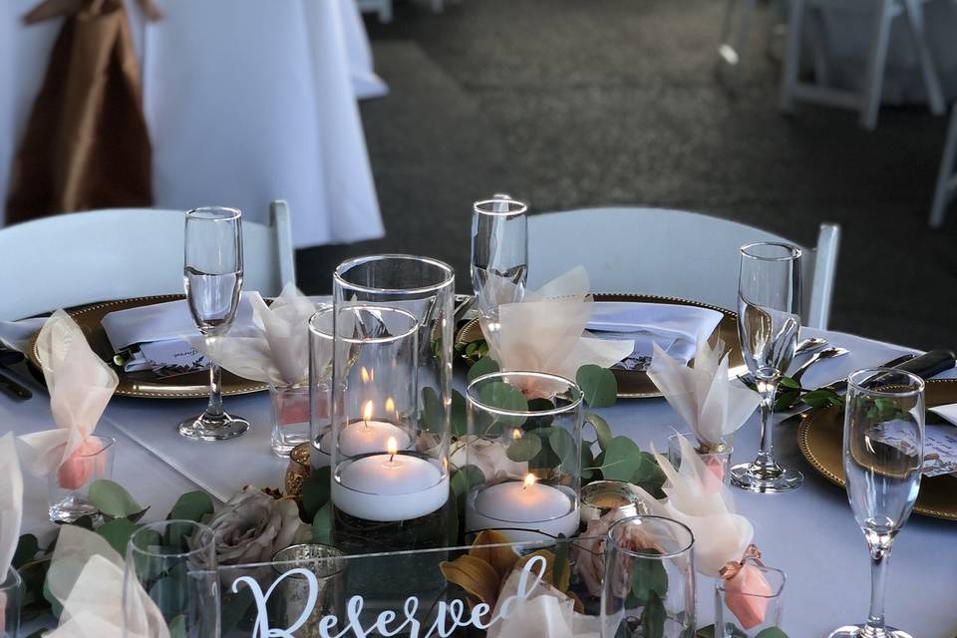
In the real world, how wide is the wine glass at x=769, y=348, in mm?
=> Looks like 51 millimetres.
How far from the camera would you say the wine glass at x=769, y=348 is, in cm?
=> I'd say 171.5 centimetres.
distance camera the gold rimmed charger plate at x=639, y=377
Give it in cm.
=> It's roughly 190.6 centimetres from the lens.
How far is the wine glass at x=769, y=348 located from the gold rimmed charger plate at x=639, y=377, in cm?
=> Estimated: 22.1 centimetres.
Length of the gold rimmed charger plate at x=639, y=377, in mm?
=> Around 300 millimetres long.
